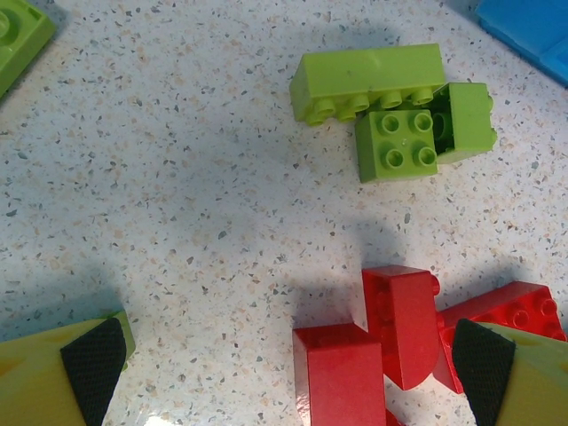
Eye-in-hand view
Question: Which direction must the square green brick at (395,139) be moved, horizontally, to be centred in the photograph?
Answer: left

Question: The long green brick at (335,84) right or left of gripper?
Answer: right

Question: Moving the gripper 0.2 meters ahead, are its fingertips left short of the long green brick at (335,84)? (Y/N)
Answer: N

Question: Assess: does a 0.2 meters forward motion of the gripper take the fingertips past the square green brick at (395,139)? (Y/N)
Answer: Y

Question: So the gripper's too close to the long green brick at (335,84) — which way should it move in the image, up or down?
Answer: down

